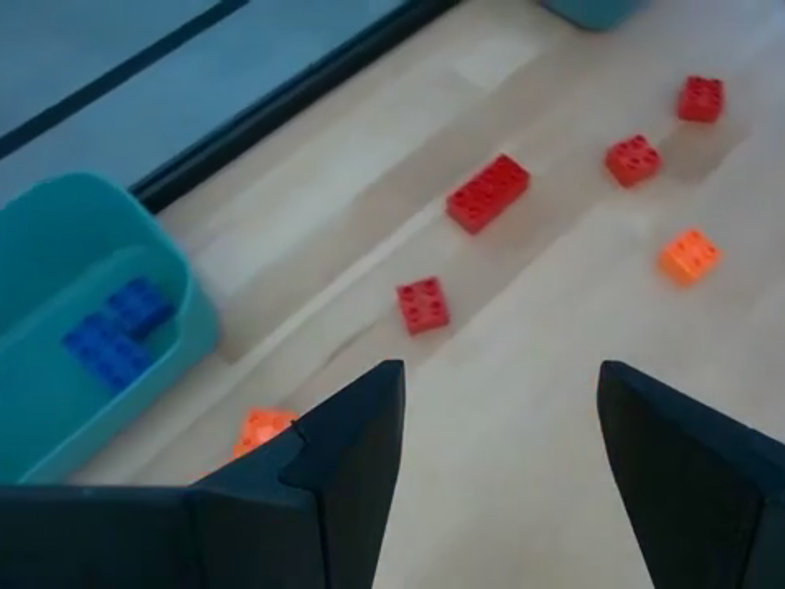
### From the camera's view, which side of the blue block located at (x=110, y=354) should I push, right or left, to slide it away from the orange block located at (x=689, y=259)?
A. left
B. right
B

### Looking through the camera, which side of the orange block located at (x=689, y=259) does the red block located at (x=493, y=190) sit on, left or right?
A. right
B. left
B

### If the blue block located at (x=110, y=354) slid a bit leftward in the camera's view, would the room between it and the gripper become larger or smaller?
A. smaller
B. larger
B

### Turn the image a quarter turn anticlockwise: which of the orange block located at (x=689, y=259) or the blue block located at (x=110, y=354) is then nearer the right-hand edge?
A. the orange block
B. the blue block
B

